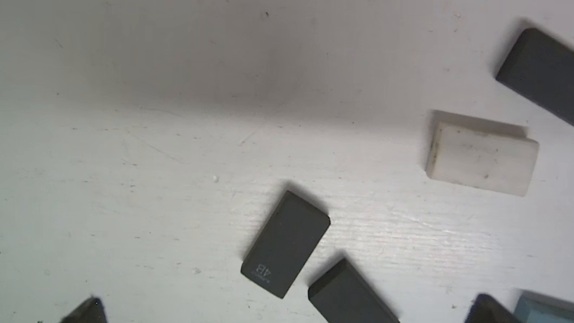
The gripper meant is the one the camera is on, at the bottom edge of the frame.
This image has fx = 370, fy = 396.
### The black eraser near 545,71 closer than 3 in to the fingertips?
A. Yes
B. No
B. No

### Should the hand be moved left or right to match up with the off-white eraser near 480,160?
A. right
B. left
A. right

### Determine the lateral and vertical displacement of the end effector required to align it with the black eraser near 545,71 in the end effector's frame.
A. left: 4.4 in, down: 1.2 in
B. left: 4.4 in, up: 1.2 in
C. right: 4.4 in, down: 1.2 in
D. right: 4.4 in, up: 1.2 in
D. right: 4.4 in, up: 1.2 in

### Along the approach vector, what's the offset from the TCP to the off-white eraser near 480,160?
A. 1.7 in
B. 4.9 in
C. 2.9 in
C. 2.9 in

